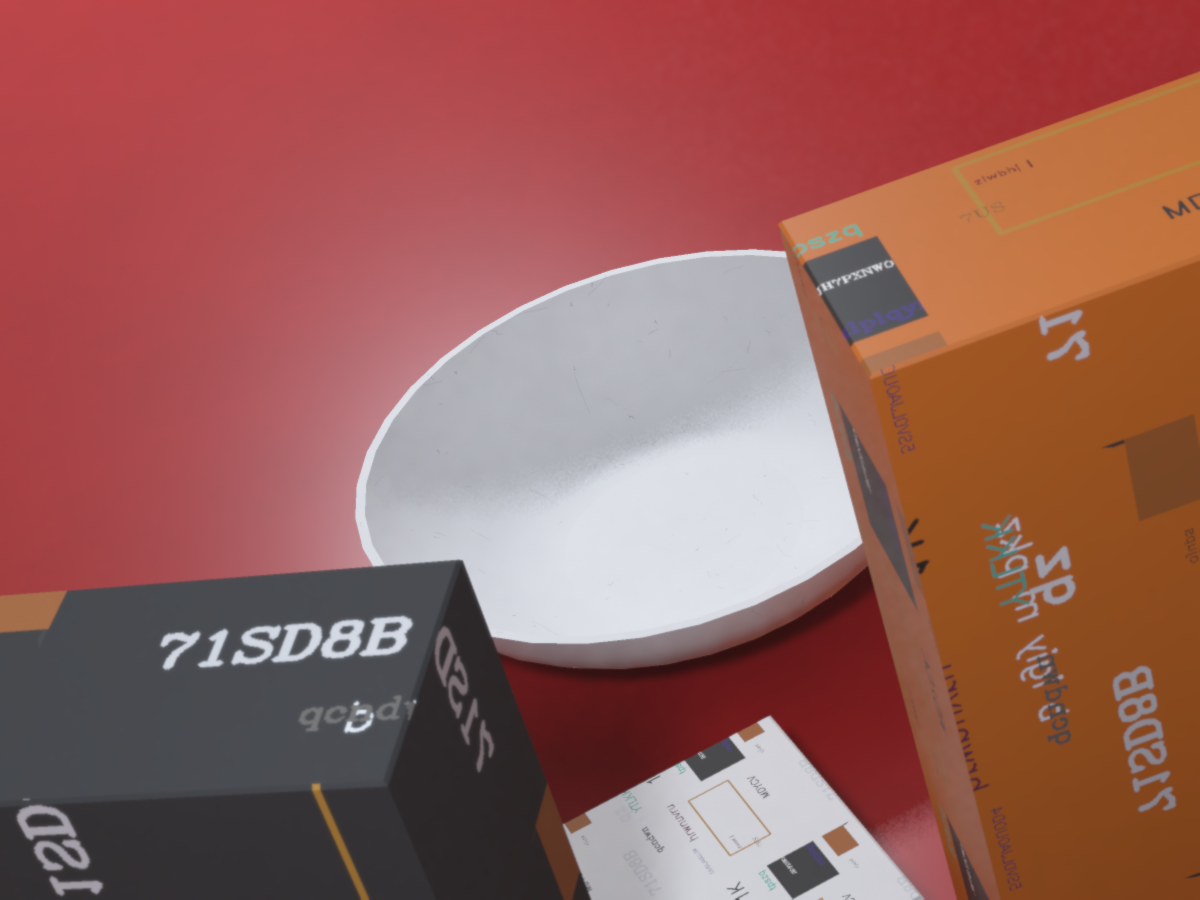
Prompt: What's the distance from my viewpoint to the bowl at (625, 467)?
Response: The estimated depth of the bowl at (625, 467) from the camera is 88.9 cm.

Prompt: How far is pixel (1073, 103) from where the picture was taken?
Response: Pixel (1073, 103) lies at roughly 99.8 cm from the camera.

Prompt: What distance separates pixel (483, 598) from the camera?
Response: Pixel (483, 598) is at a depth of 84.1 cm.

